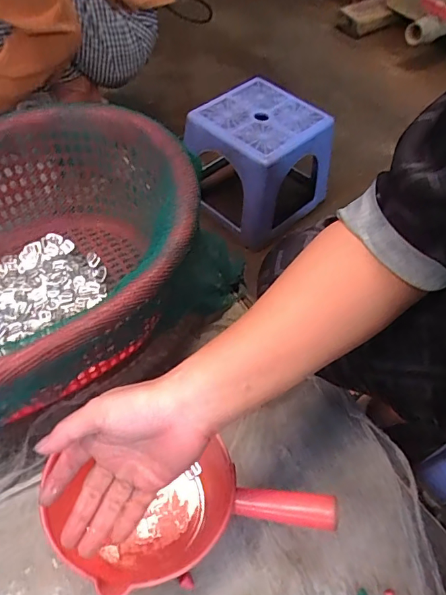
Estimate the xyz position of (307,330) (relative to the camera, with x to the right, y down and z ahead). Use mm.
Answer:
(61, 24, 331)

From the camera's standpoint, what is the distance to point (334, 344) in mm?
344

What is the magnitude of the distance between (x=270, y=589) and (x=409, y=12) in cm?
167.2

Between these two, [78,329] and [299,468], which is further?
[299,468]

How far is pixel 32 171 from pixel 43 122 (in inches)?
3.38

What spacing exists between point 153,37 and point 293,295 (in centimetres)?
77.8

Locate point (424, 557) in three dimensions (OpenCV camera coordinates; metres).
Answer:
(0.217, 0.281, 0.494)

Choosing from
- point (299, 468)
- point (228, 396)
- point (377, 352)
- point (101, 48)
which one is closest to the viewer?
point (228, 396)

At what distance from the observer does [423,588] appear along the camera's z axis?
49.1 centimetres

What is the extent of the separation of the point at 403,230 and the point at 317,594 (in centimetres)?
40.1

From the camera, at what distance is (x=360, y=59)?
135.1cm

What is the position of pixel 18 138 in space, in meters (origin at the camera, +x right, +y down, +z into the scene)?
(-0.300, -0.233, 0.672)

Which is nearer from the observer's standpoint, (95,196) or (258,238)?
(95,196)

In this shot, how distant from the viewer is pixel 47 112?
2.184ft

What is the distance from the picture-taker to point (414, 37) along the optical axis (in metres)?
1.280

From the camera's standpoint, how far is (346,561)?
519 mm

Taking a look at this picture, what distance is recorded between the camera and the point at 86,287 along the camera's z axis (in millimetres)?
699

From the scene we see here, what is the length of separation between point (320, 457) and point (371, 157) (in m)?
0.792

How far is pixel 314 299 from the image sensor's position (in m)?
0.334

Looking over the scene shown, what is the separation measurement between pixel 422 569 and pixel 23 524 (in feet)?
1.481

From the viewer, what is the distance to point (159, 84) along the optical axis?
4.474ft

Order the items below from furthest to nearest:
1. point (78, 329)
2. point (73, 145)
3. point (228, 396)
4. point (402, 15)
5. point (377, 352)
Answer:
1. point (402, 15)
2. point (73, 145)
3. point (78, 329)
4. point (377, 352)
5. point (228, 396)

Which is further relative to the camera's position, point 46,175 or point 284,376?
point 46,175
